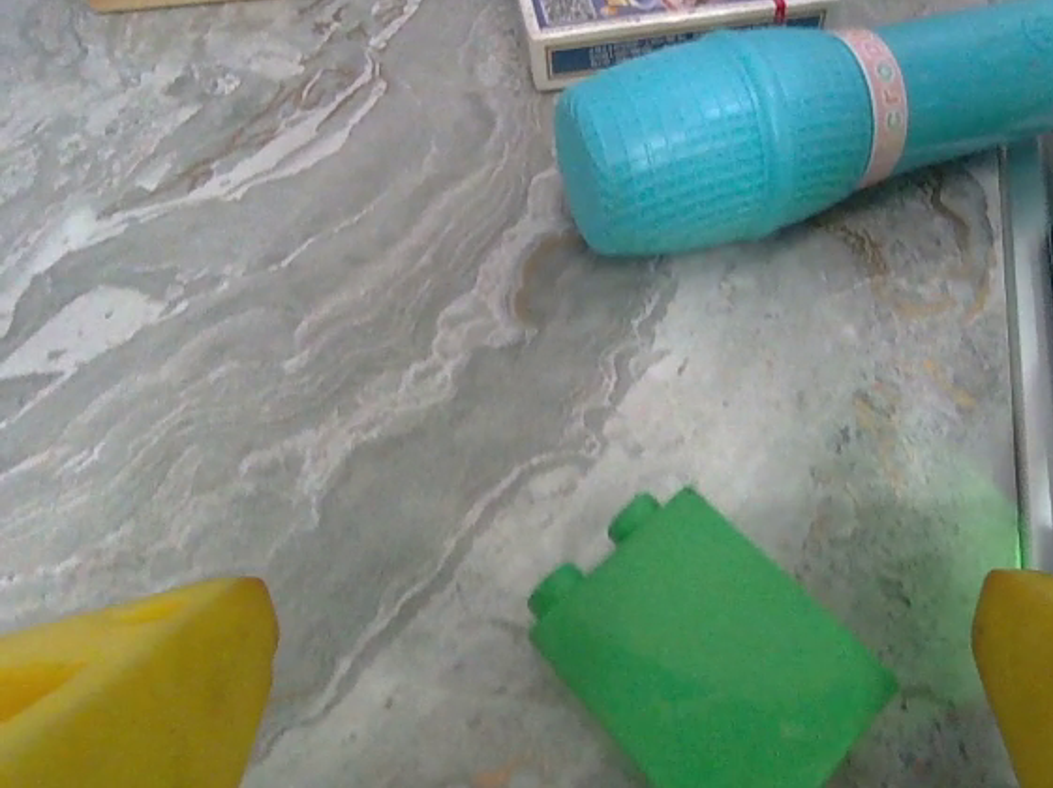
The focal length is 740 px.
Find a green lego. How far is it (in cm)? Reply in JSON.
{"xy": [712, 657], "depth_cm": 9.8}
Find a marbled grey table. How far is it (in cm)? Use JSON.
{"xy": [284, 319], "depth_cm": 16.6}
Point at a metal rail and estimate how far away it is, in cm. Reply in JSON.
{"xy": [1023, 303], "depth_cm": 16.9}
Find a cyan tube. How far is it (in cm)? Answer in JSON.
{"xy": [789, 121], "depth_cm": 14.7}
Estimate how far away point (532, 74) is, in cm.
21.5
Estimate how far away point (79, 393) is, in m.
0.15
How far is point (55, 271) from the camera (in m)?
0.17
